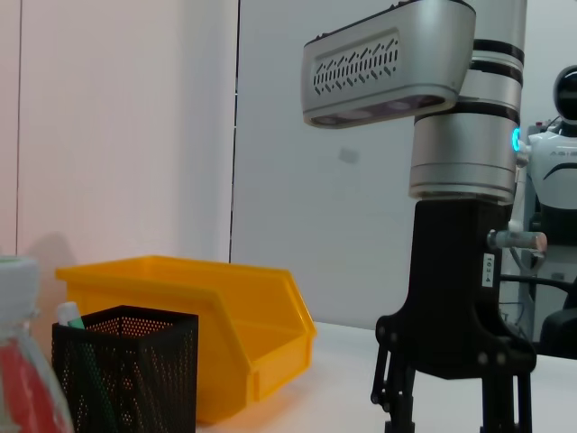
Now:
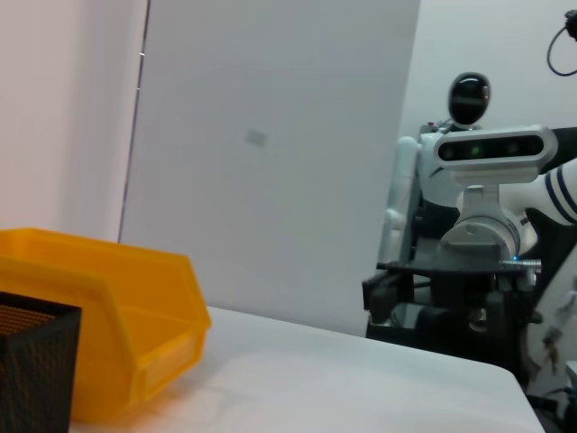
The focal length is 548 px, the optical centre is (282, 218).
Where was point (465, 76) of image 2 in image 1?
[570, 70]
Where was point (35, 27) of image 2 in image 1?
[144, 80]
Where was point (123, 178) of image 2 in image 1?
[229, 206]
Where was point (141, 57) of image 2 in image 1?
[236, 96]
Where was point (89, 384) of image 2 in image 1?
[211, 387]
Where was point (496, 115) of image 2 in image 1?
out of view
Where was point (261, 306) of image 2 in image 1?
[368, 319]
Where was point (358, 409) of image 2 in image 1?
[471, 411]
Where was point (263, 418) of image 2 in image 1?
[374, 420]
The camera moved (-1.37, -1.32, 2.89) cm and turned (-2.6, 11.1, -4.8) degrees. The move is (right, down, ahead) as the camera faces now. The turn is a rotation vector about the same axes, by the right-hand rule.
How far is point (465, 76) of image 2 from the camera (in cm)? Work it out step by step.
Same point in image 1: (570, 70)
Lens distortion: small
Corrected for the turn = (570, 70) rotated by (2.6, -11.1, 4.8) degrees = (459, 75)
Disparity in x = 459 − 465 = -6 px, too small to triangulate
Depth ≈ 204.5 cm
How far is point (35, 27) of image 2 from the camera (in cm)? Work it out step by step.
Same point in image 1: (144, 80)
Lens distortion: small
Corrected for the turn = (144, 80) rotated by (2.6, -11.1, 4.8) degrees = (36, 26)
Disparity in x = 36 − 35 = 1 px, too small to triangulate
Depth ≈ 62.5 cm
